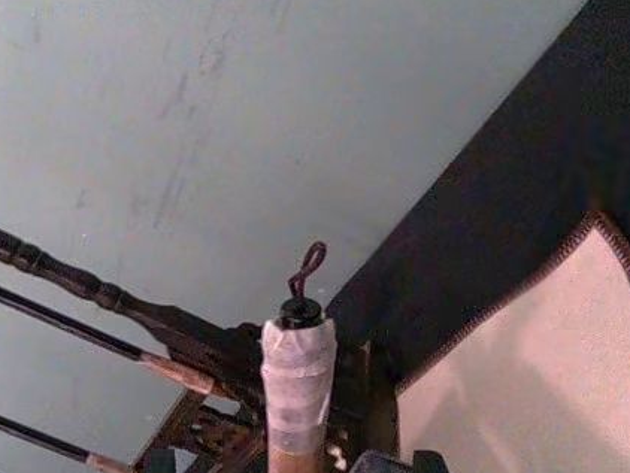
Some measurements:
How far does the spot at 203,396 lie from the point of view of this shot? Answer: Approx. 303 mm.
Find the depth of the spot at 147,434. Answer: Approx. 676 mm.
please estimate depth for the spot at 200,230 Answer: Approx. 469 mm.
